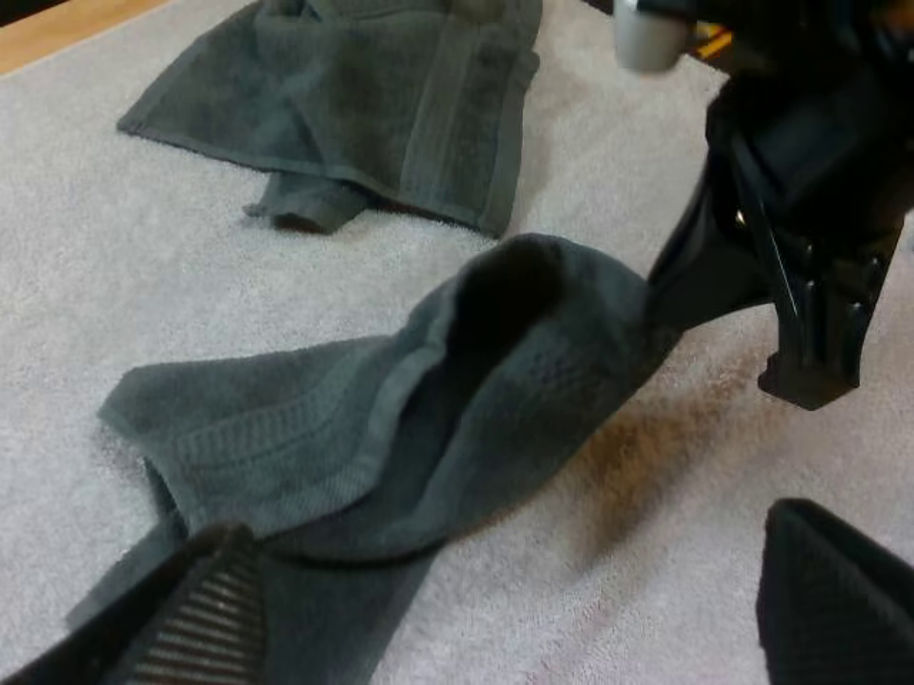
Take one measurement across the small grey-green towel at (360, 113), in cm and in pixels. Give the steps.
Real size ≈ 25.0 cm
Opposite edges: (131, 108), (520, 118)
Size in pixels = √((520 - 131)² + (118 - 108)²) = 389 px
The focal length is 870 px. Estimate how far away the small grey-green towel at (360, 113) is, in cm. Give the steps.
Depth = focal length × real size / size in pixels = 870 × 25.0 / 389 = 55.9 cm
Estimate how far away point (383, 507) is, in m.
0.394
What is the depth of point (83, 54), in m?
0.602
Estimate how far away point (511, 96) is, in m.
0.573
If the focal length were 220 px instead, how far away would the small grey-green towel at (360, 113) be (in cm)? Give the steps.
Depth = focal length × real size / size in pixels = 220 × 25.0 / 389 = 14.1 cm
